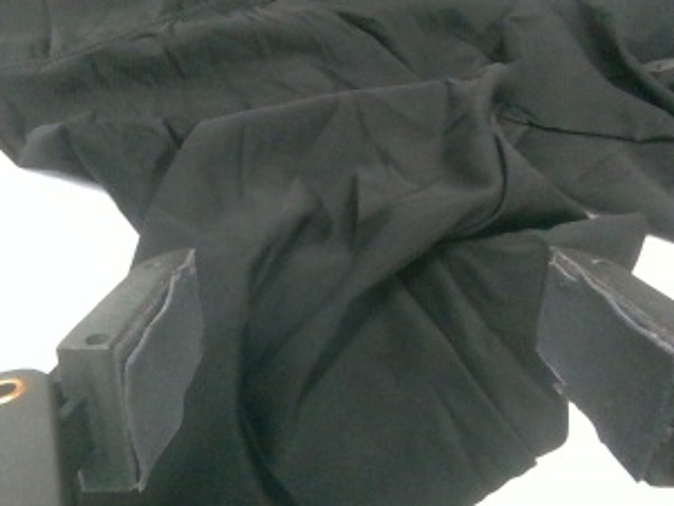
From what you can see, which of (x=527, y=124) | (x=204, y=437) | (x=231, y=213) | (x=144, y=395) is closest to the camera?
(x=144, y=395)

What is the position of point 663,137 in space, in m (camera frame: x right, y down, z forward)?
(0.158, -0.056, 0.238)

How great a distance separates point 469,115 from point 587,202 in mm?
70

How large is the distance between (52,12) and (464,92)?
181 millimetres

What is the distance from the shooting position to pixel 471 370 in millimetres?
163

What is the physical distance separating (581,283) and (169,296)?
70 mm

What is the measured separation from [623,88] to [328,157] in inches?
6.64

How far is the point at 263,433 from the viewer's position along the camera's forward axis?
0.136 meters

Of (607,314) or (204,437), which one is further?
(204,437)

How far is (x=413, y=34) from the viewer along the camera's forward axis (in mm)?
229

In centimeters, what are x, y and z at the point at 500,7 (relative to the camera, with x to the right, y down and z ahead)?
(8.1, -12.2, 24.2)

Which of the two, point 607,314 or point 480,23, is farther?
point 480,23

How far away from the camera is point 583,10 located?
9.63 inches

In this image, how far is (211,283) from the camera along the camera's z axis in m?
0.139

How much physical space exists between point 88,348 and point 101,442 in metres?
0.013

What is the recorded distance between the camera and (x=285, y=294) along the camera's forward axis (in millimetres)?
150

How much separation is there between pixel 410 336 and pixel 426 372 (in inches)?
0.51

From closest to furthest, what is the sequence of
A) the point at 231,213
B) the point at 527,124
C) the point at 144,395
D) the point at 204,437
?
the point at 144,395
the point at 204,437
the point at 231,213
the point at 527,124

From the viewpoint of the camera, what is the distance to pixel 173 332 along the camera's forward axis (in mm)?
83

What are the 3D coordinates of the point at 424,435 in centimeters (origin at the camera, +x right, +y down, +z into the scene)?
(2.6, 5.4, 14.5)

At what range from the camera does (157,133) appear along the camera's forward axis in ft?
0.570

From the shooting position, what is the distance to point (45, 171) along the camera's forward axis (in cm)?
17.0

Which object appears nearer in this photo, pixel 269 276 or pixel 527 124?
pixel 269 276
